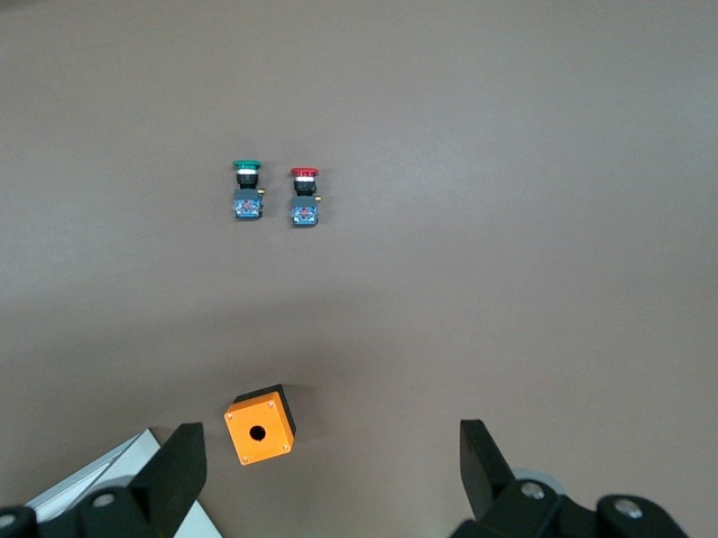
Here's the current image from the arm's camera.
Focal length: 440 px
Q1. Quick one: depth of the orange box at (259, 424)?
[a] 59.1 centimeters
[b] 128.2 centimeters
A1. [a]

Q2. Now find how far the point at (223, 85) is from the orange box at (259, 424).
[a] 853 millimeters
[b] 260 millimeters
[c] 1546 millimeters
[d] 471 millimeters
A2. [d]

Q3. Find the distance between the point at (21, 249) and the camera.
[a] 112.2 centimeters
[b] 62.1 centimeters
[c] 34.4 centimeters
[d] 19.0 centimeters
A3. [b]

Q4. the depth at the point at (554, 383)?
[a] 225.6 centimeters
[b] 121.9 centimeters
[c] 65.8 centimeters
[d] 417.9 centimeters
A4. [c]

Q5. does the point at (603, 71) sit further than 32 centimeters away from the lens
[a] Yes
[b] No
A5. [a]

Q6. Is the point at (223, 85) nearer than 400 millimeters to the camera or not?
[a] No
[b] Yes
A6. [a]

